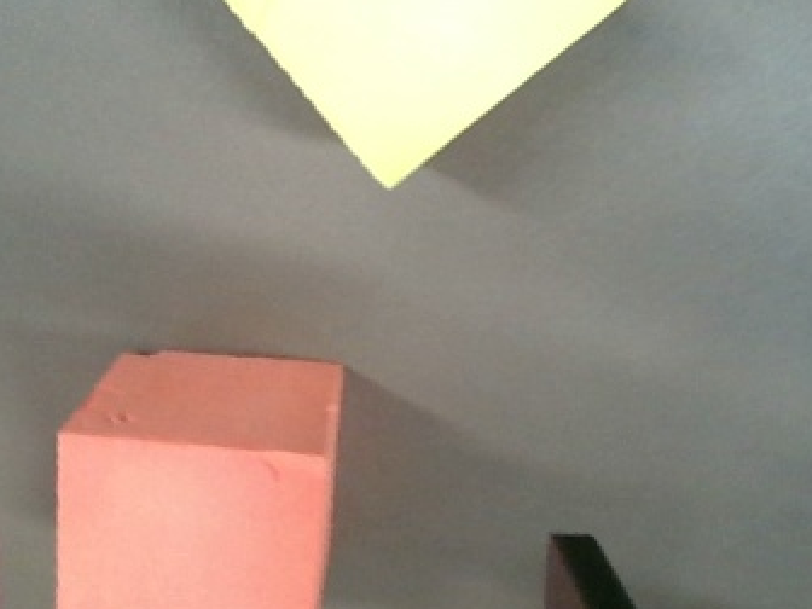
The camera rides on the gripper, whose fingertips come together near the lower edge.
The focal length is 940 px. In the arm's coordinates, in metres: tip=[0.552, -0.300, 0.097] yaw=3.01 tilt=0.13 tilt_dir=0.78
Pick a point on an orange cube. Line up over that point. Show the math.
Orange cube: at (199, 513)
Spot straight below the gripper: (300, 470)
Offset right in the picture ≈ -0.024 m
Offset up in the picture ≈ -0.011 m
Picture right, in the arm's axes = (cos(yaw), sin(yaw)) = (cos(3.01), sin(3.01)) = (-0.991, 0.131)
Picture up, in the arm's axes = (-sin(yaw), cos(yaw)) = (-0.131, -0.991)
Move = offset right · picture right + offset up · picture up = -0.024 · (-0.991, 0.131) + (-0.011) · (-0.131, -0.991) = (0.025, 0.008) m
Target = tip + move = (0.552, -0.300) + (0.025, 0.008) = (0.577, -0.292) m
Length of the move = √(0.025² + 0.008²) = 0.026 m
Lined up to begin with (within 0.02 m)? 0.026 ≥ 0.02, so no
